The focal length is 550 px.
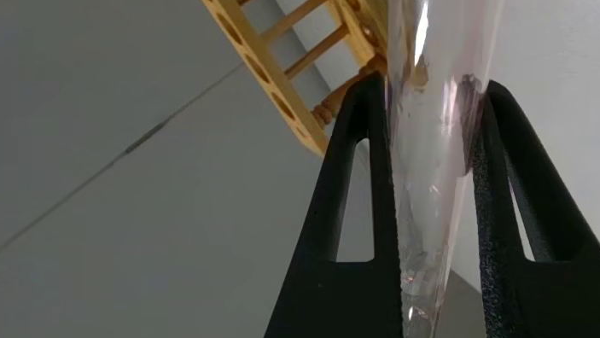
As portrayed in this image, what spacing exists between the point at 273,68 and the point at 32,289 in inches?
14.61

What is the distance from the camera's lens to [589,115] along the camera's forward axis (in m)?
0.238

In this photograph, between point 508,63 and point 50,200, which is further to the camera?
point 50,200

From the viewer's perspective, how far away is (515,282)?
0.076 metres

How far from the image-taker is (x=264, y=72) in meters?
0.314

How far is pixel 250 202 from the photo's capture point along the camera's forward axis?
623 mm

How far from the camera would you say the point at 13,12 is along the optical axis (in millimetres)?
458

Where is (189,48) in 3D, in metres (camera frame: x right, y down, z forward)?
(-0.101, -0.114, 0.528)

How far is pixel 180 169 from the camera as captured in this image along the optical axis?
57.3cm

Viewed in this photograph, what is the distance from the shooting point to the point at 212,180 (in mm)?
593

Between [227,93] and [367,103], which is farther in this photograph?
[227,93]

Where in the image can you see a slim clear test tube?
(439, 63)

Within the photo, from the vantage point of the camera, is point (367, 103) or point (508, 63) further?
point (508, 63)

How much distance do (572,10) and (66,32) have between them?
414mm

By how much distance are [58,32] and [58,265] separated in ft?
0.712

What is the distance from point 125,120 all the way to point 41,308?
193 mm

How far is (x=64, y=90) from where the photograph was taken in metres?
0.499

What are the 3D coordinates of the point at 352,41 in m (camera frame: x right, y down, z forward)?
(0.038, -0.091, 0.385)
